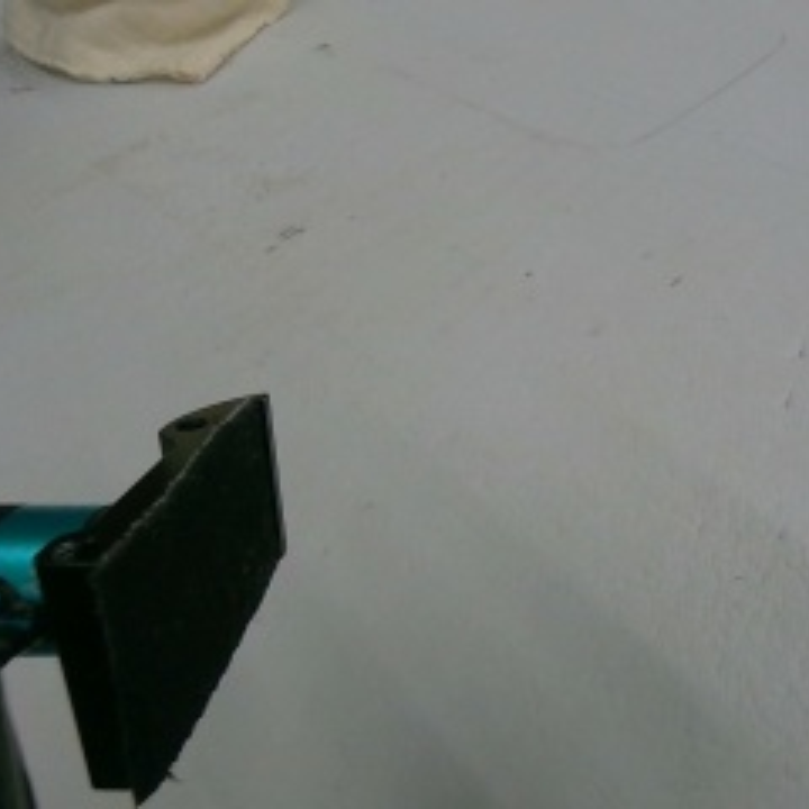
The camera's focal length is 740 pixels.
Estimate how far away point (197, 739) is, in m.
0.14
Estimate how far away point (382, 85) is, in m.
0.31
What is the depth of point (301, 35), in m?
0.35
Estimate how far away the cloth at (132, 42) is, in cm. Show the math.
Real span ≈ 11.4 cm
Edges: (8, 42), (247, 42)
Apparent span = 247 - 8 = 239 px
Depth = focal length × real span / apparent span = 740 × 11.4 / 239 = 35.3 cm
